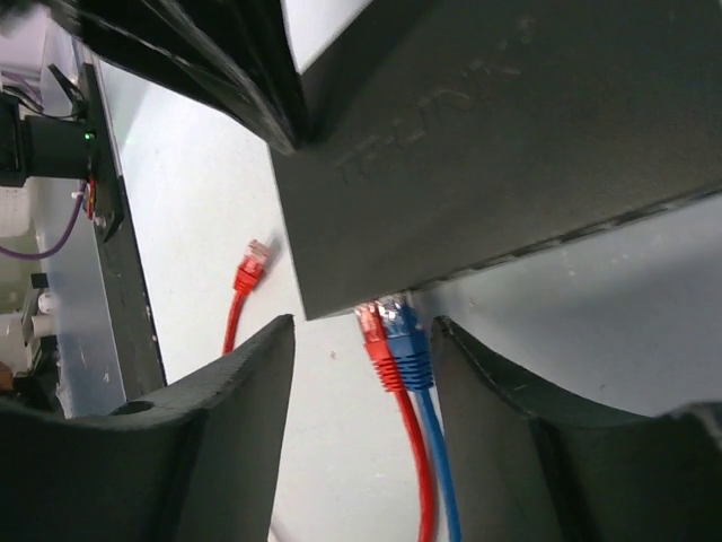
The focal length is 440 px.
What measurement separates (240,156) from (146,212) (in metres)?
0.191

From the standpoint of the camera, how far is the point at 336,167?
173 millimetres

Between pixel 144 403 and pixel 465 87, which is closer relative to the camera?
pixel 144 403

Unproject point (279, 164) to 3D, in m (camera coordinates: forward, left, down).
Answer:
(0.200, 0.040, -0.050)

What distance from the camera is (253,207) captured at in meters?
0.268

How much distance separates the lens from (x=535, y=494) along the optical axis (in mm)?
61

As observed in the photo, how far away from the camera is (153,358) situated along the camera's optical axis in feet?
1.366

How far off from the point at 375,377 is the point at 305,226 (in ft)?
0.242

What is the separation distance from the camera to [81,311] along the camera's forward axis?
2.056 feet

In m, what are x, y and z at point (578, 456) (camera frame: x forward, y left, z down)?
(0.048, -0.023, 0.020)

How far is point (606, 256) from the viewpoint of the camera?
0.414 ft

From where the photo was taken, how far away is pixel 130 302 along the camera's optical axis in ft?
1.495

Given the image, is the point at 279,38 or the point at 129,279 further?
the point at 129,279

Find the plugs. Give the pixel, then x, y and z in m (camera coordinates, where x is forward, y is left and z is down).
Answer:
(395,339), at (0.166, -0.011, 0.024)

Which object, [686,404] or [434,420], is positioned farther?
[434,420]

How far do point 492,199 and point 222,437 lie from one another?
0.094 m

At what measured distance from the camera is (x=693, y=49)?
0.091 meters

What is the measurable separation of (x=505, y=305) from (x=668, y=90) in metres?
0.078
